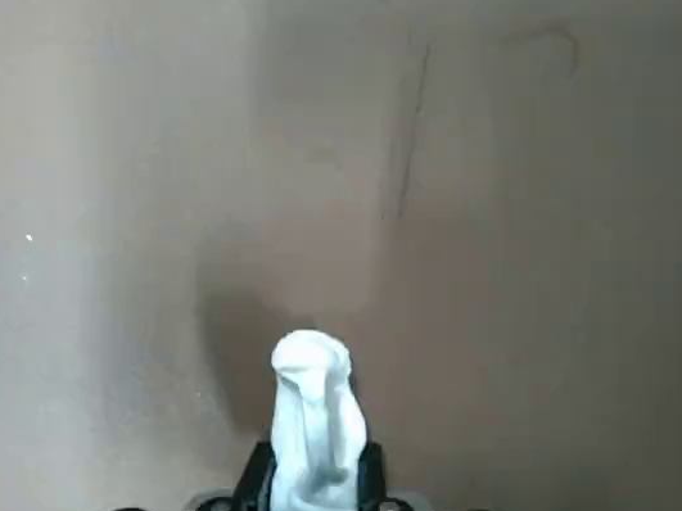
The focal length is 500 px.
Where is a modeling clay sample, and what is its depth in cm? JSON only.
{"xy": [311, 429], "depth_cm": 13.6}
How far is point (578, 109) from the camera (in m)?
0.132
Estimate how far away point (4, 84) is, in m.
0.133
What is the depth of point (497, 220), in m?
0.140
